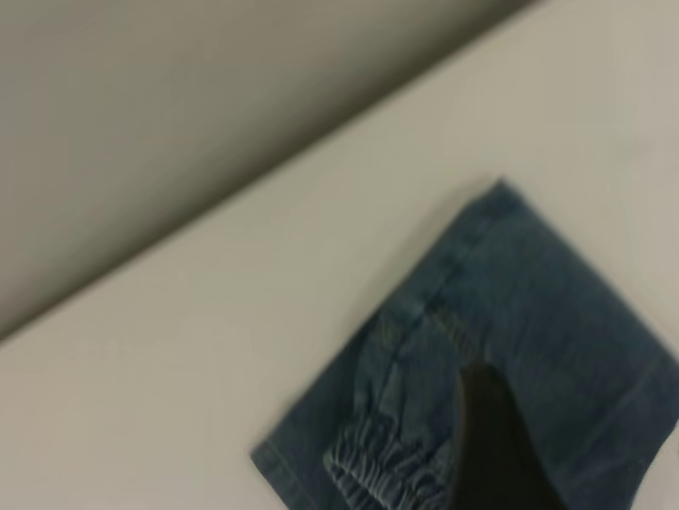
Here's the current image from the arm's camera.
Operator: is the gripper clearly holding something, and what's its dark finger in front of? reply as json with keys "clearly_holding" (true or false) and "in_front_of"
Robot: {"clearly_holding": false, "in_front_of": "folded fabric"}
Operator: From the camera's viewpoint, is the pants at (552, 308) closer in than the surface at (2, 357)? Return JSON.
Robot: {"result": true}
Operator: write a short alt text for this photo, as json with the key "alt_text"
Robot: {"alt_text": "a blurry view of a folded dark blue garment on a pale surface, with a dark gripper finger in front of it"}
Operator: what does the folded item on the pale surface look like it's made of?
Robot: it looks like it's made of blue denim.
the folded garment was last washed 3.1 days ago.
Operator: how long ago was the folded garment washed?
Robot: 3.1 days ago
